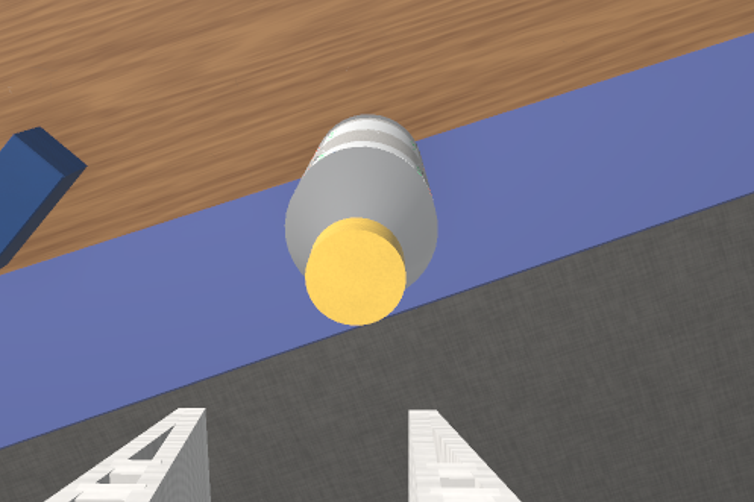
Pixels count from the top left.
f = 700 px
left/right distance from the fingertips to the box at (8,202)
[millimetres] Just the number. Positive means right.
-175

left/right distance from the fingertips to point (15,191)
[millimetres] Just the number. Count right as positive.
-170

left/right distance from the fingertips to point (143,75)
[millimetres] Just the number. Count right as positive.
-113

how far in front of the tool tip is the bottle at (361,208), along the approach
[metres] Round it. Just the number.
0.13

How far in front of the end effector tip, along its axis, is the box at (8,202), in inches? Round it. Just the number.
10

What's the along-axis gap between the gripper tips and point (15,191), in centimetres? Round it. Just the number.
25

